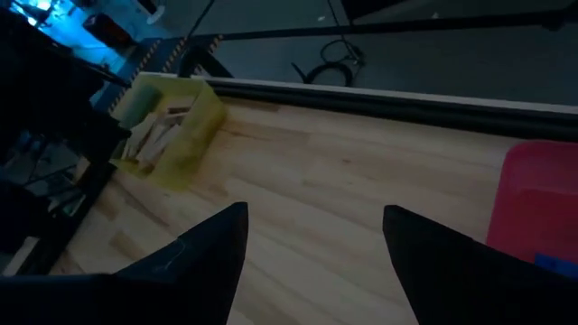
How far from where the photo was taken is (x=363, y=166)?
1.119ft

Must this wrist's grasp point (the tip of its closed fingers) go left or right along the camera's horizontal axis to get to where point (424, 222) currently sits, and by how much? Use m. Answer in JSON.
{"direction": "right", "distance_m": 0.029}

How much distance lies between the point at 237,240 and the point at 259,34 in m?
2.38

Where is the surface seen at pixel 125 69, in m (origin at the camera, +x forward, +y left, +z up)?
(3.287, 1.867, 1.068)

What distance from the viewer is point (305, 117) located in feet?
1.37

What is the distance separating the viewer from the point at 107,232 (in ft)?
1.74

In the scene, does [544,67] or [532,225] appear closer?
[532,225]

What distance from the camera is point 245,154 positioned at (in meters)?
0.45

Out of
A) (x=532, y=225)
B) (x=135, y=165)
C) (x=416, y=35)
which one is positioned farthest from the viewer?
(x=416, y=35)

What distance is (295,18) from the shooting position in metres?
2.09

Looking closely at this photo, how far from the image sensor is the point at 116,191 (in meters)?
0.58

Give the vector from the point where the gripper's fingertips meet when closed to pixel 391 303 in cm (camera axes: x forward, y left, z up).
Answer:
(15.7, -8.0, -10.9)

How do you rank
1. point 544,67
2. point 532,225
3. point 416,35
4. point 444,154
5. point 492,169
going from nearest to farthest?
point 532,225 → point 492,169 → point 444,154 → point 544,67 → point 416,35

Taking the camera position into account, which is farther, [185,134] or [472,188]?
[185,134]

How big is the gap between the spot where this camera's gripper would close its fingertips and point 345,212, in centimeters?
22.6

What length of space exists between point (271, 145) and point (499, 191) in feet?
0.91

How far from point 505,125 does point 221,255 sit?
0.987 ft

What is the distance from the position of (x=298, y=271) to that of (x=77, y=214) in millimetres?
510

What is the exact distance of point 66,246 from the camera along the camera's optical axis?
58.0 centimetres

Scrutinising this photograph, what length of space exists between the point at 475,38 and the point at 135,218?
1513 mm

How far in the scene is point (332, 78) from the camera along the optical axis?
1.63m

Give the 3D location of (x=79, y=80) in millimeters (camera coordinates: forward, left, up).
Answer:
(402, 293, 115)

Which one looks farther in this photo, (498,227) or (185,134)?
(185,134)

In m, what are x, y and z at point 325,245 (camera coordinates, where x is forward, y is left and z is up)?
(0.321, -0.037, -0.089)

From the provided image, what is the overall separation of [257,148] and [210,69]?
0.28 metres

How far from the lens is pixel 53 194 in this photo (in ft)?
2.02

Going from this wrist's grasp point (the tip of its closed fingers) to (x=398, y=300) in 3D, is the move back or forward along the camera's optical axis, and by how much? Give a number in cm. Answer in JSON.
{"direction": "forward", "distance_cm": 15.5}
